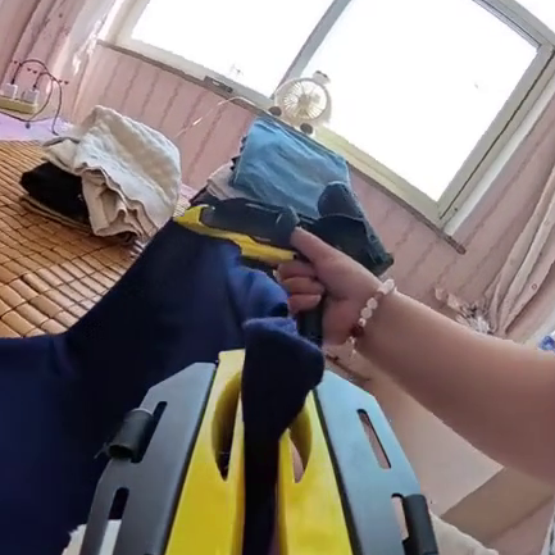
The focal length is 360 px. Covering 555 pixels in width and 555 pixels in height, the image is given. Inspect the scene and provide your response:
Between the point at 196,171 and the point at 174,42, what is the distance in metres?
0.80

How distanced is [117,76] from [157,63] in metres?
0.23

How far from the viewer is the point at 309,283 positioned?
1.015 ft

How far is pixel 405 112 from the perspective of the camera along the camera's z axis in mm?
1697

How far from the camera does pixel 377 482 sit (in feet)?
0.23

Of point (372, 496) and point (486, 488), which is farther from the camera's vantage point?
point (486, 488)

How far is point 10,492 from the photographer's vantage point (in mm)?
182

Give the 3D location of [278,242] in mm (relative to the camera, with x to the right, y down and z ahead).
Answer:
(1, -30, 309)

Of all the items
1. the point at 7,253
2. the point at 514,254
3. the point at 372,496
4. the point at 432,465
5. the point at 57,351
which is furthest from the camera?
the point at 514,254

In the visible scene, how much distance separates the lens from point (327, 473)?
7.3 cm

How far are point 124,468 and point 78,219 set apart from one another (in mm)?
627

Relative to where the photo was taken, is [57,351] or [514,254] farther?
[514,254]

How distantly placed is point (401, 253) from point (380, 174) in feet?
1.35

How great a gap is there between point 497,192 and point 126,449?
1909 mm

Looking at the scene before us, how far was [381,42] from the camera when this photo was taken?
1.61 meters

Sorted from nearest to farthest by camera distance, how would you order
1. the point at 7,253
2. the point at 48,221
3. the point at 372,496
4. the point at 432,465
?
the point at 372,496, the point at 7,253, the point at 48,221, the point at 432,465

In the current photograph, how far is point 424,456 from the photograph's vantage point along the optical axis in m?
1.22

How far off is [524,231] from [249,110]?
140.9cm

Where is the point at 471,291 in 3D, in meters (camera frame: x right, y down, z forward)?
(0.980, 0.038, 1.689)

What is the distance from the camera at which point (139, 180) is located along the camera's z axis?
0.64 meters

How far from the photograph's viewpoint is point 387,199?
1666 mm

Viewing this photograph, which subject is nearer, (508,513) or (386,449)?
(386,449)

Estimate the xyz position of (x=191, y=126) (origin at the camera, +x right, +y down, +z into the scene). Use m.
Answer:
(-0.412, -0.755, 1.701)
